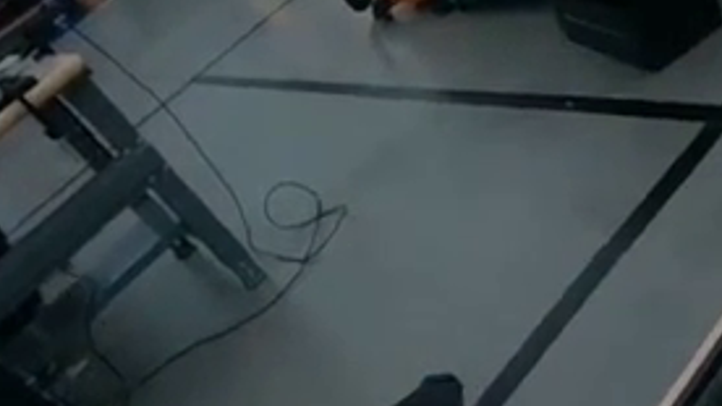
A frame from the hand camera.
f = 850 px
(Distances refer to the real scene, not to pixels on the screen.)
**Question:** Please determine how far apart pixel (x=202, y=313) and pixel (x=587, y=307) are.
**Answer:** 1.43 meters

**Question:** Please determine how far apart pixel (x=568, y=388) and pixel (x=126, y=147) are.
**Answer:** 1.52 meters

**Question:** Please determine how far apart pixel (x=265, y=388) and pixel (x=51, y=320) are.
**Answer:** 0.90 meters

**Question:** Camera distance of pixel (x=568, y=388)?
**Answer:** 1.66 meters

**Question:** What's the camera's distance to pixel (x=385, y=124)?
**Answer:** 3.16 meters

**Question:** Pixel (x=51, y=320) is how far from the camera?
**Answer:** 2.85 meters

**Question:** How far away does pixel (x=126, y=147) sit from the point where this was shot?
**Answer:** 2.61 meters

**Question:** Is pixel (x=587, y=307) nearer the camera than pixel (x=202, y=313) is?
**Answer:** yes

